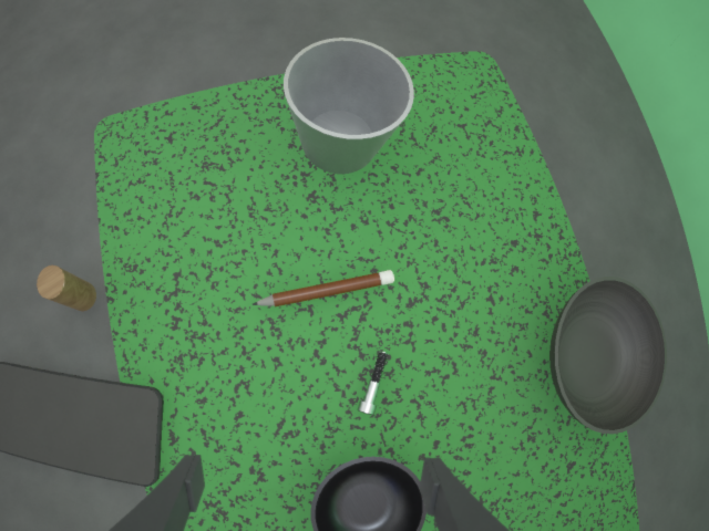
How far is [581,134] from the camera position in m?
0.40

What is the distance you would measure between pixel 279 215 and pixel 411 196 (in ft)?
0.35

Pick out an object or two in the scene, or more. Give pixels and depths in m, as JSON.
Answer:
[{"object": "bowl", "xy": [369, 498], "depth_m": 0.284}, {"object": "cup", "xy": [346, 101], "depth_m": 0.348}, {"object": "phone", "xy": [76, 423], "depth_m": 0.264}, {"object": "cylinder", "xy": [65, 289], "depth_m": 0.250}, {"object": "pen", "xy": [327, 289], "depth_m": 0.313}, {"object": "bolt", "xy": [373, 385], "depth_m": 0.300}]

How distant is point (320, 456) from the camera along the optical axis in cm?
29.2

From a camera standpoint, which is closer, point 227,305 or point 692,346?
point 227,305

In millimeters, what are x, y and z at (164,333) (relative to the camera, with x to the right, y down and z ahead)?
(-138, 50, 298)

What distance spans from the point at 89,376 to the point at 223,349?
109 millimetres

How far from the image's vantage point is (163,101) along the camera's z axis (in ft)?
1.14

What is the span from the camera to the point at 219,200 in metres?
0.33

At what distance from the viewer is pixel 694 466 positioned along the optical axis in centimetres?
32.5

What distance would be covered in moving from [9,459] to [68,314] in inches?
5.37

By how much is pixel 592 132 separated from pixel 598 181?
0.191 ft

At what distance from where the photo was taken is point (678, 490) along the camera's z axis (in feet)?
1.04

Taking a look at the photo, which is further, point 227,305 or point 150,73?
point 150,73

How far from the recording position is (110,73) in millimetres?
348

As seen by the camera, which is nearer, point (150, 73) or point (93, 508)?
point (93, 508)

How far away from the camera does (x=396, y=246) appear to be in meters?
0.34

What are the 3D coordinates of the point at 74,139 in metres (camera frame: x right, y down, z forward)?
(-0.248, -0.114, 0.327)
